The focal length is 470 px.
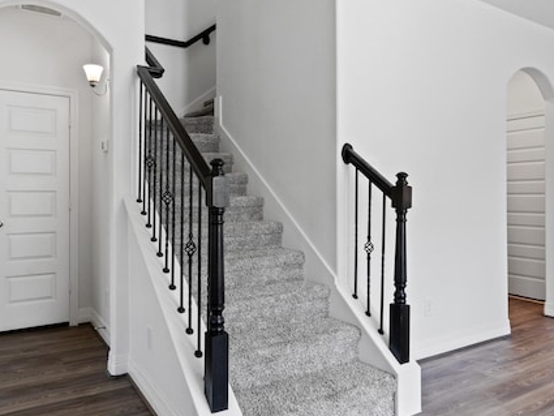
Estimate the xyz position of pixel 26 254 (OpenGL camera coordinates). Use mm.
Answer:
(-2184, -410, -3932)

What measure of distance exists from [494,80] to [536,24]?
857 mm

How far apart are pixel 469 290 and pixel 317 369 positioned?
173cm

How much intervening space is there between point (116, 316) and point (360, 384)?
1.60 meters

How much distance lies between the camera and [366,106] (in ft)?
10.3

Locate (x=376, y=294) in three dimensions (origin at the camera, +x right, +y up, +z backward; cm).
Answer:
(64, -57, -314)

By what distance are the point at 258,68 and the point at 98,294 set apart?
237cm

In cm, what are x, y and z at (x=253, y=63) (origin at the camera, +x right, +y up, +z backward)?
(-19, 116, -376)

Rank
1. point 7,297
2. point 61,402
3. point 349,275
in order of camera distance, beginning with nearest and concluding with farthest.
point 61,402 < point 349,275 < point 7,297

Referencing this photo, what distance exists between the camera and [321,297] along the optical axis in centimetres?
297

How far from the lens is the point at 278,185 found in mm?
3495

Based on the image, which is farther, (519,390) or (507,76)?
(507,76)

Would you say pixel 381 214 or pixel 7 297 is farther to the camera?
pixel 7 297

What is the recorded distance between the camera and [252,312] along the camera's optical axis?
2.70m

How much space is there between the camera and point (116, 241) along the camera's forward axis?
299 centimetres

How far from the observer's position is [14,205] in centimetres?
387

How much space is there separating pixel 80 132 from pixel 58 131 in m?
0.19

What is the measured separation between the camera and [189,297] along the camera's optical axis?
2.21 m

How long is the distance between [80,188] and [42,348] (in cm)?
145

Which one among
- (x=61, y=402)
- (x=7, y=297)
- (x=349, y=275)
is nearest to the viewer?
(x=61, y=402)

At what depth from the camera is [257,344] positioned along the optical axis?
2524 millimetres

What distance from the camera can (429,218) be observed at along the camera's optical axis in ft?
11.4

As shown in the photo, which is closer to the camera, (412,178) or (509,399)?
(509,399)
